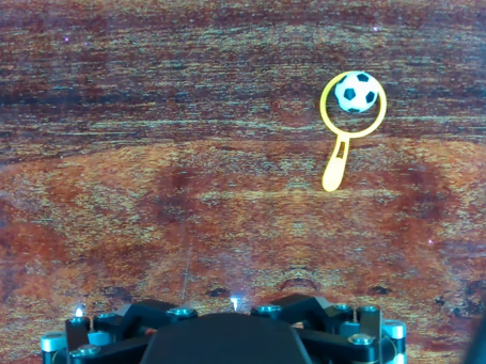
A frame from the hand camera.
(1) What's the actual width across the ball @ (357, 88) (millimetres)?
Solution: 35 millimetres
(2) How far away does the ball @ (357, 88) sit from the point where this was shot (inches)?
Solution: 15.8 inches
